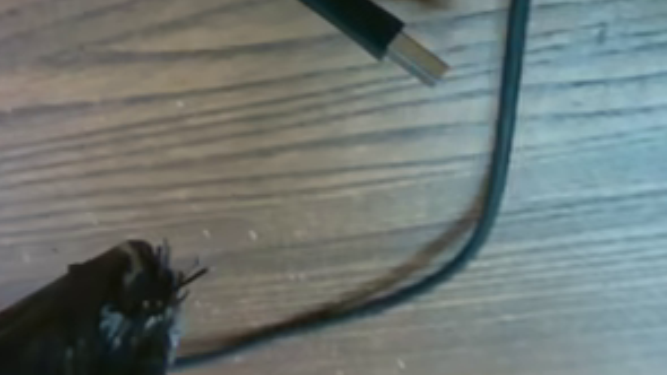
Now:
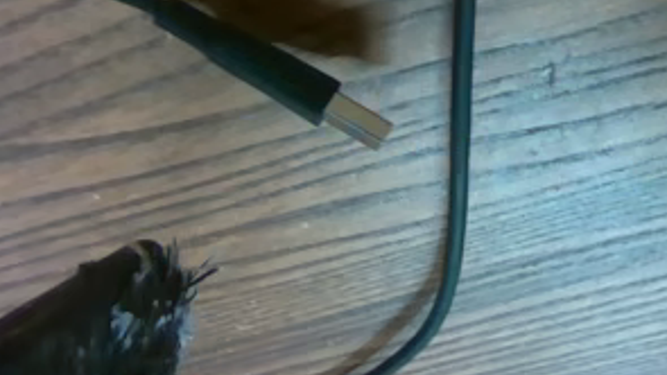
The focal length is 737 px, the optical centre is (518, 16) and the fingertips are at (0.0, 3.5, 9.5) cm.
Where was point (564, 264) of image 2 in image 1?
[597, 210]
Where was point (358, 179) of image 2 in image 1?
[413, 112]
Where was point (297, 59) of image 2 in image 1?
out of view
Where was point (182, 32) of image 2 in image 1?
out of view
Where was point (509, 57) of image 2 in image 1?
[563, 13]
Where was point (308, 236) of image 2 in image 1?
[363, 158]
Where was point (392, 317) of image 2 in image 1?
[433, 240]
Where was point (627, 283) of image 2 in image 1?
[655, 234]
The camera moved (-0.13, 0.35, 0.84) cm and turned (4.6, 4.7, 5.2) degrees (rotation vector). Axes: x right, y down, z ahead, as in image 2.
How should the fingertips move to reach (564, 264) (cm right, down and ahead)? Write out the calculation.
Same point in image 1: (597, 210)
Lens distortion: small
Corrected for the turn = (597, 210) rotated by (-4.6, -4.7, -5.2) degrees = (558, 268)
Disparity in x = 558 - 564 = -6 px, too small to triangulate
Depth by eye ≈ 18.7 cm
Right of the camera = (x - centre x) * depth / focal length = (564 - 518) * 18.7 / 737 = 1.2 cm
Down from the camera = (y - centre y) * depth / focal length = (264 - 16) * 18.7 / 737 = 6.3 cm
Offset = (right, down, depth) - fingertips = (1.2, 6.3, 18.7) - (0.0, 3.5, 9.5) = (1.2, 2.8, 9.2) cm
Between the fingers? no
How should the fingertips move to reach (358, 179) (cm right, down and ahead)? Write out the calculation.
Same point in image 1: (413, 112)
Lens distortion: small
Corrected for the turn = (413, 112) rotated by (-4.6, -4.7, -5.2) degrees = (361, 187)
Disparity in y = 187 - 179 = 8 px, too small to triangulate
Depth by eye ≈ 17.0 cm
Right of the camera = (x - centre x) * depth / focal length = (358 - 518) * 17.0 / 737 = -3.7 cm
Down from the camera = (y - centre y) * depth / focal length = (179 - 16) * 17.0 / 737 = 3.8 cm
Offset = (right, down, depth) - fingertips = (-3.7, 3.8, 17.0) - (0.0, 3.5, 9.5) = (-3.7, 0.3, 7.5) cm
Between the fingers? no
